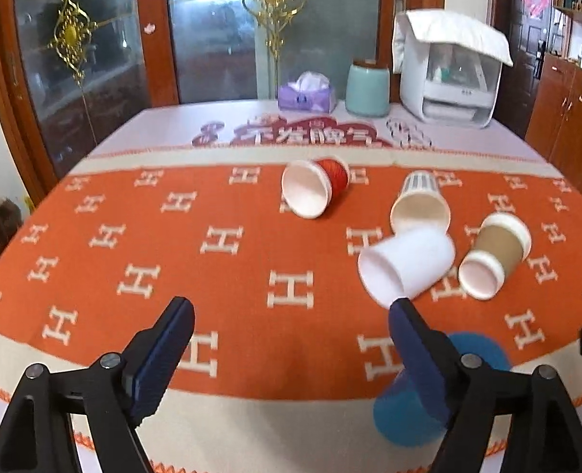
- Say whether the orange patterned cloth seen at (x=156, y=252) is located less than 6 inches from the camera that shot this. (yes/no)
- No
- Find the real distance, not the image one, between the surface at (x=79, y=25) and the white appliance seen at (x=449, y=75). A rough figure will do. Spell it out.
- Forty-six inches
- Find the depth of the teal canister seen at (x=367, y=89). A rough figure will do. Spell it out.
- Twenty-five inches
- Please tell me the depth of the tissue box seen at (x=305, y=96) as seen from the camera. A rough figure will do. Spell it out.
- Twenty-seven inches
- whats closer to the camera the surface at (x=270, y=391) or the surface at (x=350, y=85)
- The surface at (x=270, y=391)
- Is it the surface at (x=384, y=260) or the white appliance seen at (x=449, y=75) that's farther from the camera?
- The white appliance seen at (x=449, y=75)
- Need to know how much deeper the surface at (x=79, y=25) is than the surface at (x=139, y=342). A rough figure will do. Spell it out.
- Twenty-one inches
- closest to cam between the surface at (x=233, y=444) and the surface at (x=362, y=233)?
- The surface at (x=233, y=444)
